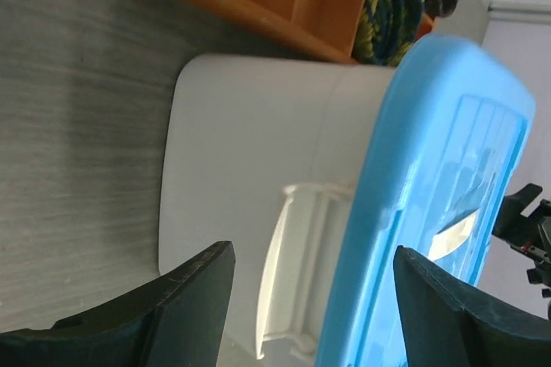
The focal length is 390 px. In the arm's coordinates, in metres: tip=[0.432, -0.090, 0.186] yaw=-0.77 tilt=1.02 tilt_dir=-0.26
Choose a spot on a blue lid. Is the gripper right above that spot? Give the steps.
Blue lid: at (456, 113)
Where the gripper would land: (89, 160)
Offset right in the image ≈ 0.081 m
Offset up in the image ≈ 0.040 m
Image right, in the arm's axes = (cos(yaw), sin(yaw)) = (cos(-0.77), sin(-0.77)) = (0.718, -0.696)
Image up, in the arm's axes = (-sin(yaw), cos(yaw)) = (0.696, 0.718)
Move = offset right × image right + offset up × image up = 0.081 × (0.718, -0.696) + 0.040 × (0.696, 0.718) = (0.086, -0.028) m
New position = tip + move = (0.432, -0.090) + (0.086, -0.028) = (0.518, -0.118) m
Distance to move = √(0.086² + (-0.028)²) = 0.090 m
Lined up (within 0.02 m)? 0.090 ≥ 0.02, so no
